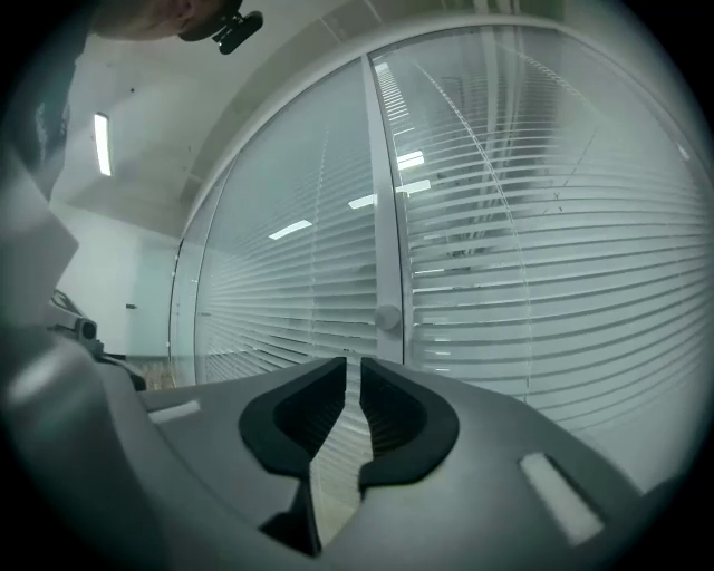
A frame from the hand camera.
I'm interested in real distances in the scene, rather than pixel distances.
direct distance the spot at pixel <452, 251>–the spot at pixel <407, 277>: 6 centimetres.
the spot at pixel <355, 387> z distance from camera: 21 centimetres.
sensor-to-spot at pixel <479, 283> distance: 15 centimetres.
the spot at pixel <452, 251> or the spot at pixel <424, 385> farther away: The spot at pixel <452, 251>.
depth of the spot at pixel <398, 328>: 19 centimetres.
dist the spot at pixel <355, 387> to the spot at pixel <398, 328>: 11 centimetres.
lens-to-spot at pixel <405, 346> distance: 19 centimetres.
